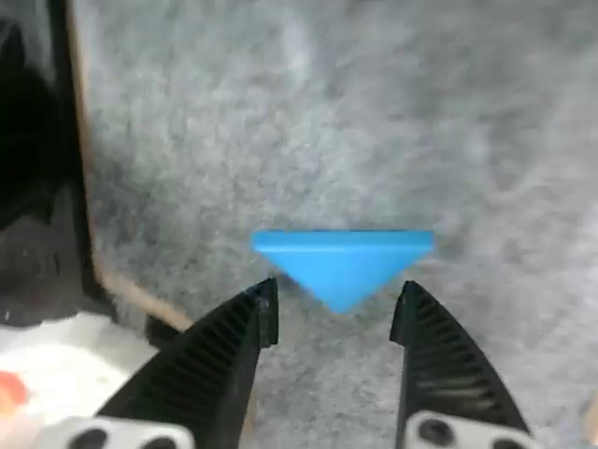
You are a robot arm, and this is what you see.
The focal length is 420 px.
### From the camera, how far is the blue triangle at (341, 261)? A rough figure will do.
Roughly 122 mm.

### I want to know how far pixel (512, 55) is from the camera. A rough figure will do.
Roughly 97 mm.

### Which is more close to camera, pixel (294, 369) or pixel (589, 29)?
Pixel (589, 29).

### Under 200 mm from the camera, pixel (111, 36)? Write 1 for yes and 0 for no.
1

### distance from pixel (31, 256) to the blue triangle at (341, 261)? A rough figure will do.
Roughly 92 mm.

